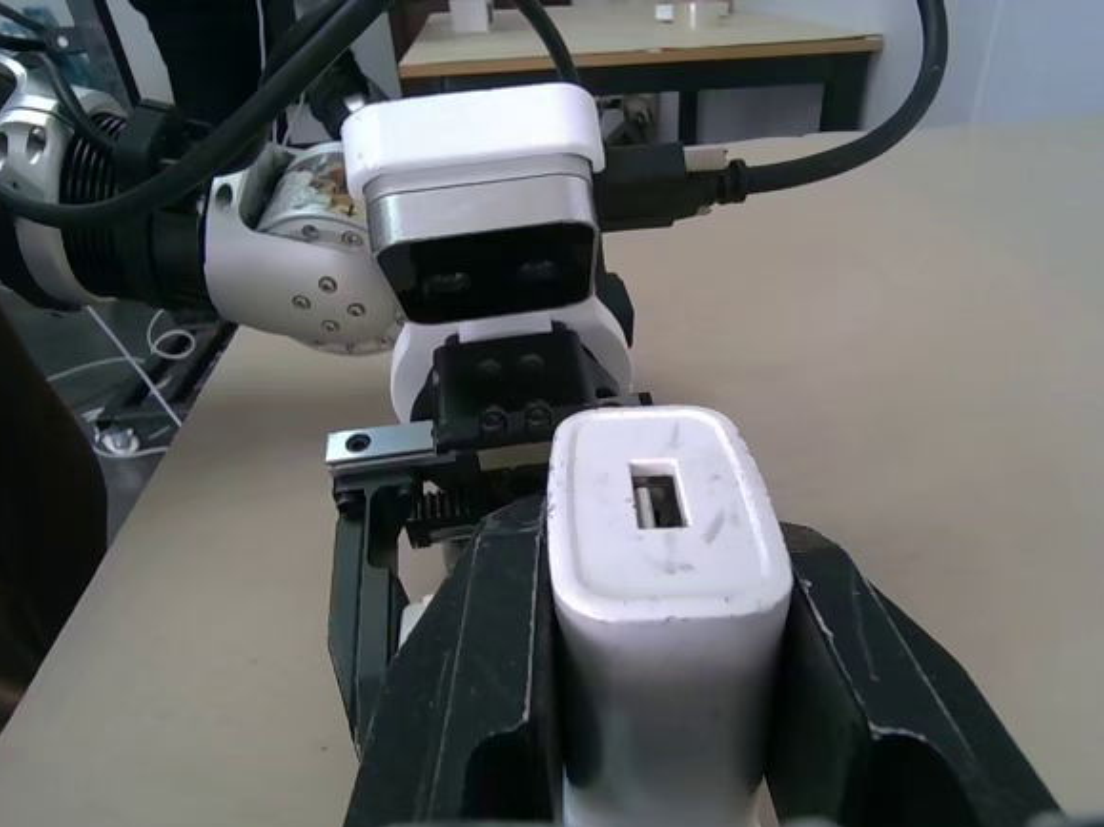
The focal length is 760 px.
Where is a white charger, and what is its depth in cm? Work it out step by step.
Position in the image: (672, 570)
Edge pixels: (566, 656), (778, 645)
Apparent span = sqrt((778 - 566)^2 + (656 - 645)^2) = 212 px
Physical span ≈ 2.0 cm
Distance from the camera = focal length * physical span / apparent span = 760 * 2.0 / 212 = 7.2 cm
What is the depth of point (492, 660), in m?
0.06
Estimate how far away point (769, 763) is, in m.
0.08
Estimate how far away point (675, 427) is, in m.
0.09
